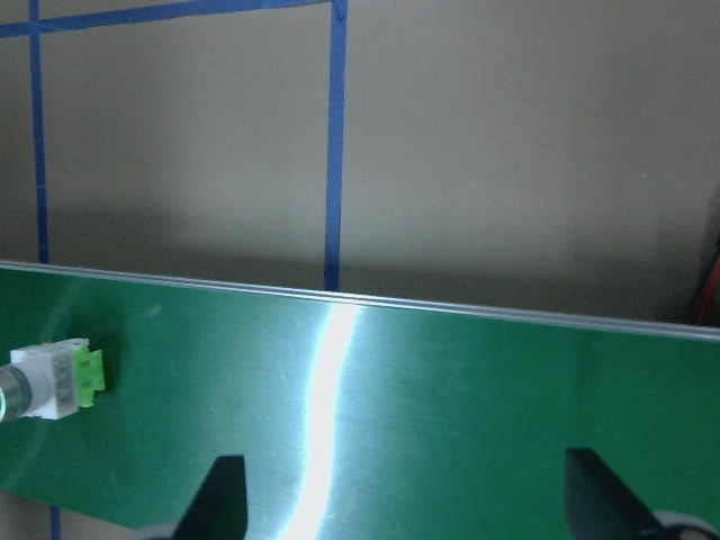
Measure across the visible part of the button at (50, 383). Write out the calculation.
True size ~ 4.2 cm
Edges: (46, 344), (54, 420)
Size in pixels = sqrt((54 - 46)**2 + (420 - 344)**2) = 76 px
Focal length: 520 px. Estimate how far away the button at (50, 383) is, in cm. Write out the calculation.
Depth = focal length * true size / size in pixels = 520 * 4.2 / 76 = 28.7 cm
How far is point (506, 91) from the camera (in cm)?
28.4
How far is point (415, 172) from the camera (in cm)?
30.4
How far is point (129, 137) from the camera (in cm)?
36.3
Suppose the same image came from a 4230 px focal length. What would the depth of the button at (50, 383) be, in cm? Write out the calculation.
Depth = focal length * true size / size in pixels = 4230 * 4.2 / 76 = 233.8 cm
